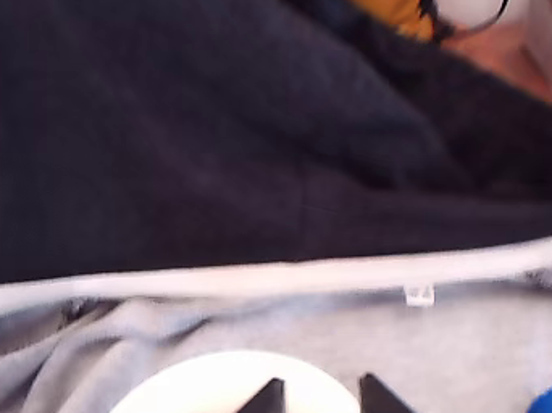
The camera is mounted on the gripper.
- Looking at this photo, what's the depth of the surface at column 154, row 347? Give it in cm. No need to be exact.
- about 31 centimetres
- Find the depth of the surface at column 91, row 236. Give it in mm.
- about 298 millimetres
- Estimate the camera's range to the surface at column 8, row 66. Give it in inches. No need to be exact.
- about 11 inches
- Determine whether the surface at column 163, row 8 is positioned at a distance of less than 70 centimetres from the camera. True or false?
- true
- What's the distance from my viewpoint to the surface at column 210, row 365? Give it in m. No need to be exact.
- about 0.22 metres
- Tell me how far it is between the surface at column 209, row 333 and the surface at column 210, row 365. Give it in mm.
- about 93 millimetres
